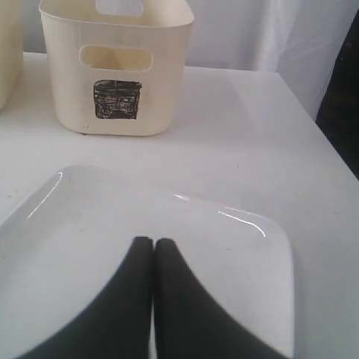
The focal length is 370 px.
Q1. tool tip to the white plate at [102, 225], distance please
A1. 23.8 centimetres

